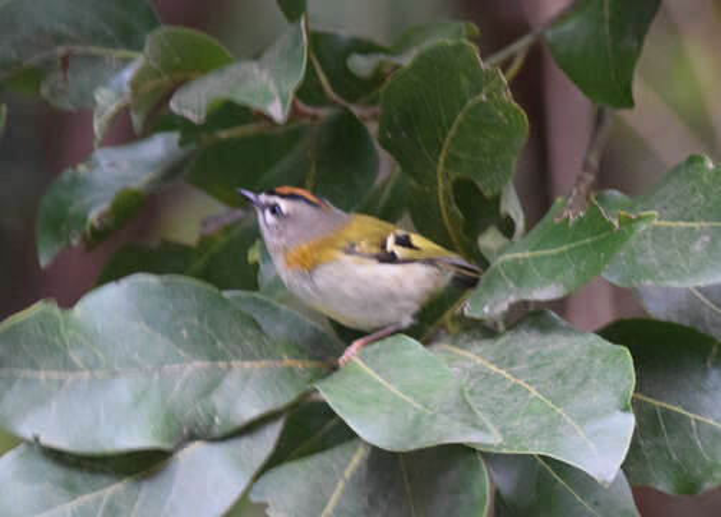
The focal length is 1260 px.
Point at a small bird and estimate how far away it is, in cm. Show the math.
Pixel: (354, 262)
Opposite edges: (239, 190), (468, 287)
Apparent size = √((468 − 239)² + (287 − 190)²) = 249 px
Actual size ≈ 8.0 cm
Distance = focal length × actual size ÷ apparent size = 1260 × 8.0 ÷ 249 = 40.5 cm
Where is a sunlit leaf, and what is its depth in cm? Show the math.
Pixel: (450, 134)
Opposite edges: (448, 42), (453, 247)
Apparent size = √((453 − 448)² + (247 − 42)²) = 205 px
Actual size ≈ 5.9 cm
Distance = focal length × actual size ÷ apparent size = 1260 × 5.9 ÷ 205 = 36.3 cm
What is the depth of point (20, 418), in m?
0.332
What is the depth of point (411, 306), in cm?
39.4
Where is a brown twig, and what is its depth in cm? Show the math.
Pixel: (589, 165)
Opposite edges: (570, 220), (608, 108)
Apparent size = √((608 − 570)² + (220 − 108)²) = 118 px
Actual size ≈ 4.1 cm
Distance = focal length × actual size ÷ apparent size = 1260 × 4.1 ÷ 118 = 43.8 cm
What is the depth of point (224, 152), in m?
0.450
